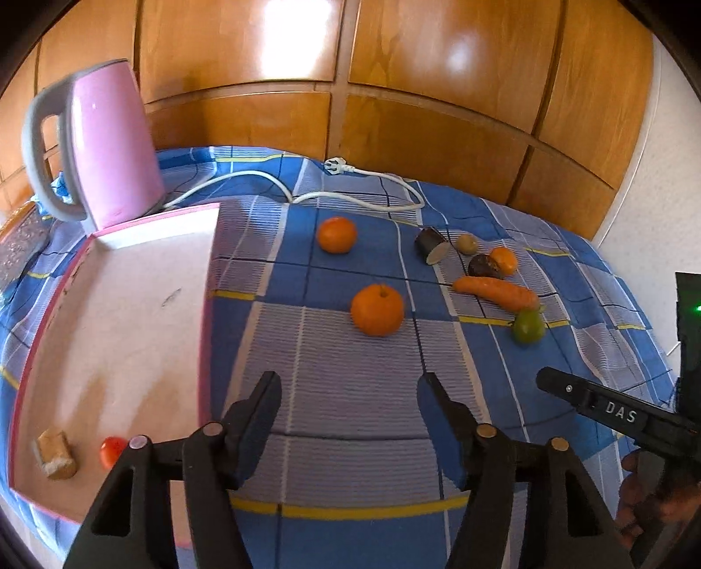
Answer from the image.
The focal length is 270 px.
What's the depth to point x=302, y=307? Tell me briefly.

Roughly 21.1 cm.

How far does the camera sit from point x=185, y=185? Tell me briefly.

34.4 cm, roughly.

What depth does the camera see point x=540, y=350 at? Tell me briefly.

Point x=540, y=350 sits about 21.3 cm away.

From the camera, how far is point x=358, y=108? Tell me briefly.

About 35.3 cm from the camera.

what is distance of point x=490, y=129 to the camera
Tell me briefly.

Roughly 36.4 cm.

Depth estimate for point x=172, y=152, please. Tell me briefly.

Roughly 34.5 cm.

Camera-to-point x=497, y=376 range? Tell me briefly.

It's 18.8 cm away.

